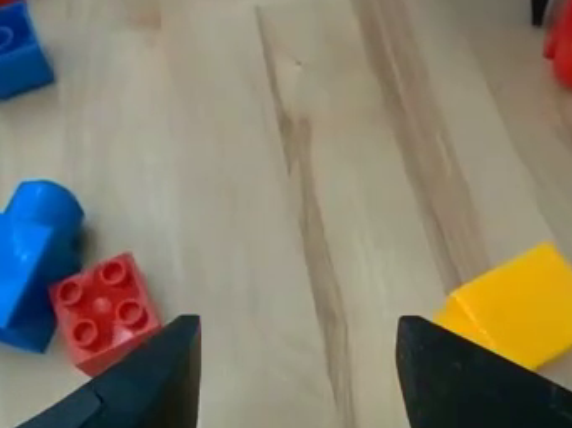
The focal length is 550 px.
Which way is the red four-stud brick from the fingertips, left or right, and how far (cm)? Left by 5.9 centimetres
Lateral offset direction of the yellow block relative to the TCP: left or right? Right
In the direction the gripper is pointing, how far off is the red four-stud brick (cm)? Approximately 7.2 centimetres
